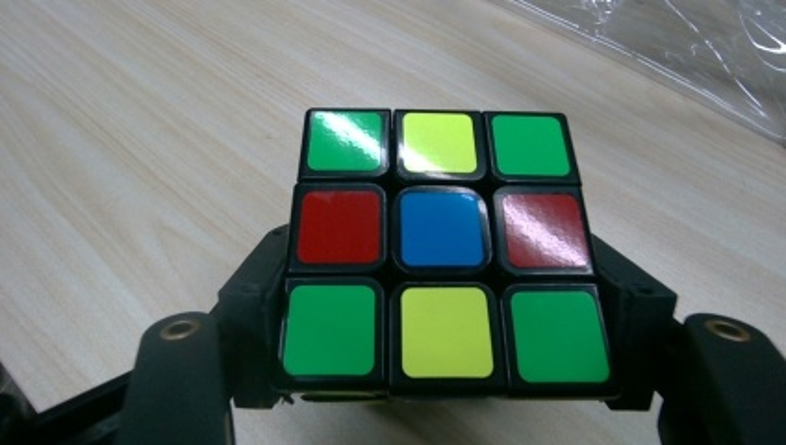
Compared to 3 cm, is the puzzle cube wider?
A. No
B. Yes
B
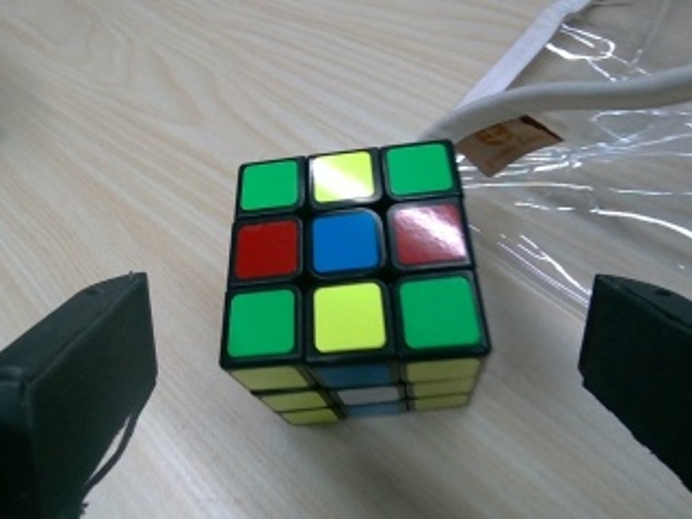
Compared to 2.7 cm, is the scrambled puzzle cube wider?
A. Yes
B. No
A
